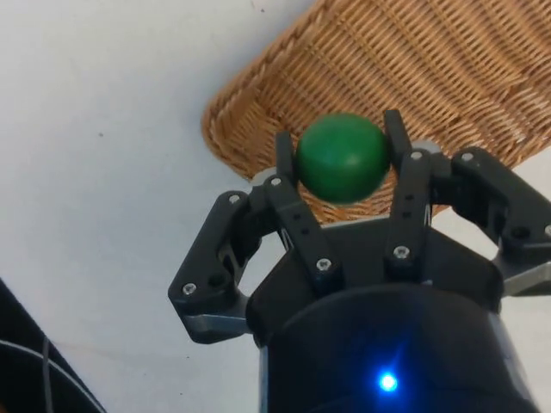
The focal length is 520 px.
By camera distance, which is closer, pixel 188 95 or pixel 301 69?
pixel 301 69

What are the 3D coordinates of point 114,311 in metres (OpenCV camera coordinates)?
(-0.186, 0.110, 0.600)

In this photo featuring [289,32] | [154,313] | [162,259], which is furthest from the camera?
[154,313]

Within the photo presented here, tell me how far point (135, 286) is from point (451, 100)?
371mm

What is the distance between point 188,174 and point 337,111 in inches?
5.78

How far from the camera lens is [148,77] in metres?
0.408

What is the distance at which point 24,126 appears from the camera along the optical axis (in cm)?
44.1

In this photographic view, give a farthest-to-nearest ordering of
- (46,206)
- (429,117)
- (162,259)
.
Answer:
(162,259), (46,206), (429,117)

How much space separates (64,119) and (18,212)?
12.7 cm

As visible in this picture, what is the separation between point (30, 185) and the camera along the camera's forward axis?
1.582 ft

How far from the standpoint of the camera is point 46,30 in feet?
1.269

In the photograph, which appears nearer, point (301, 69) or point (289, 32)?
point (289, 32)

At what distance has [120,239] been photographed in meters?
0.524

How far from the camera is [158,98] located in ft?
1.376

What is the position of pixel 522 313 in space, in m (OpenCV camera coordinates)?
(0.266, 0.106, 0.573)

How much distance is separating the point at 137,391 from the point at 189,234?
31.3 centimetres

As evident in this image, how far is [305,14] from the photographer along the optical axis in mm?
309

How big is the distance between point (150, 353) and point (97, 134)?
31.7 cm

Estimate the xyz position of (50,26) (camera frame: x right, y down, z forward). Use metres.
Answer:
(-0.165, -0.138, 0.384)

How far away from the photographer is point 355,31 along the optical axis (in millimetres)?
367

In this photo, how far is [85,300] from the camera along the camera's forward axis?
1.931 feet

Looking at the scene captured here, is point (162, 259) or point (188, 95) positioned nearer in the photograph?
point (188, 95)

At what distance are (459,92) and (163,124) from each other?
0.235m
